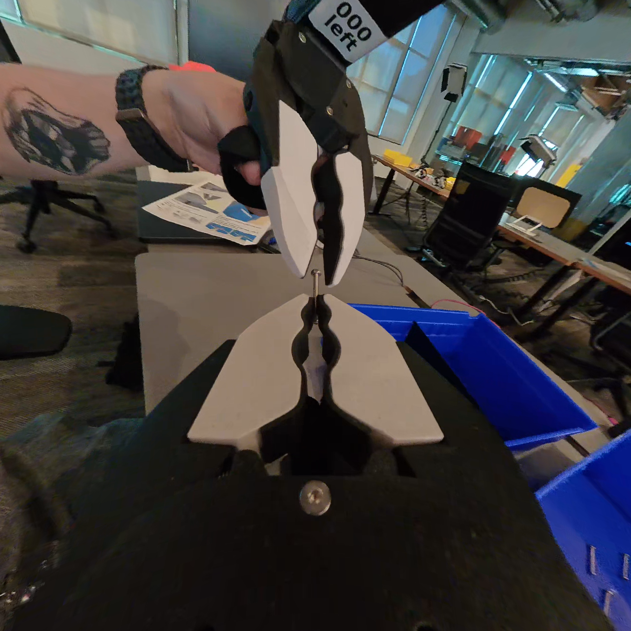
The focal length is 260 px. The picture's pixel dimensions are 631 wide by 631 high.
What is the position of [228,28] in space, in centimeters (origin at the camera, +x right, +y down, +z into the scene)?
(-83.4, -274.5, 253.1)

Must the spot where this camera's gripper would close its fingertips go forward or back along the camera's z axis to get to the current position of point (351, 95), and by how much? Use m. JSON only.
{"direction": "forward", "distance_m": 0.034}

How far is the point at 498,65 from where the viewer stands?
4.905 meters

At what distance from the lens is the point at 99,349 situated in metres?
1.109

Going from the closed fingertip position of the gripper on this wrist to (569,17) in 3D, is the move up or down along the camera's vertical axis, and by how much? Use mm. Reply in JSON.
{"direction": "up", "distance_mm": 4043}

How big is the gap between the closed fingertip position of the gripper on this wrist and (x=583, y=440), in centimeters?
58.6

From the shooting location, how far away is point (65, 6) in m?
2.912

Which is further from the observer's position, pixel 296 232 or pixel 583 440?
pixel 583 440

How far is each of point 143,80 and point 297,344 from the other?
23.8 centimetres

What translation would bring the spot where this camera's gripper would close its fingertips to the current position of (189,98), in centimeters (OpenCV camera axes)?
(-8.5, -13.8, 3.4)

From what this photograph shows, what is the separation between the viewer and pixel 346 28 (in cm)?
15.5

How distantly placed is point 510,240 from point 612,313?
816 millimetres

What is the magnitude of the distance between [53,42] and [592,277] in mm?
5821

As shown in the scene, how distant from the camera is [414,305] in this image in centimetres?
63.4

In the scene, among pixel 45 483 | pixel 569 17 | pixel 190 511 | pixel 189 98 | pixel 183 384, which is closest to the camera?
pixel 190 511

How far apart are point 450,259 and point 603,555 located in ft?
6.831

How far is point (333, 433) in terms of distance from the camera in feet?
0.243

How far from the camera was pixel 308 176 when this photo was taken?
0.145 m

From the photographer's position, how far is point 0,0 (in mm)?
2715

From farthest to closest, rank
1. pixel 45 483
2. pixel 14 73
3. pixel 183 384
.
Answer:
pixel 45 483
pixel 14 73
pixel 183 384

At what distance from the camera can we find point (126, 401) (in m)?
0.984

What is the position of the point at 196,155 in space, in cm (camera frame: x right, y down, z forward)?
(-9.5, -12.7, 21.0)

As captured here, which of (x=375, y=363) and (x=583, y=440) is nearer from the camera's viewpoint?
(x=375, y=363)

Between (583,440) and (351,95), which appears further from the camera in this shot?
(583,440)

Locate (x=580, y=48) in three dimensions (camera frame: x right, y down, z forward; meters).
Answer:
(3.607, -3.629, 3.602)

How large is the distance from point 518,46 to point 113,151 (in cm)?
660.1

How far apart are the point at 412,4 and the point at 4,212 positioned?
244.7 cm
